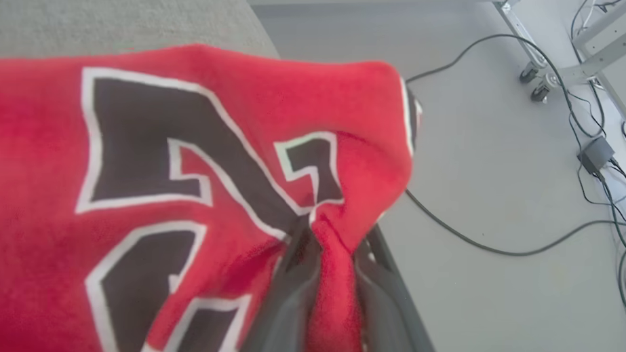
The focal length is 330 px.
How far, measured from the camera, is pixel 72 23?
0.636ft

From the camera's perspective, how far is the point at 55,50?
185 mm

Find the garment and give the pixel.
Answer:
[65,203]

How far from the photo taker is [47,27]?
0.189 metres

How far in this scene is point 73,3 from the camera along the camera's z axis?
19.7 centimetres
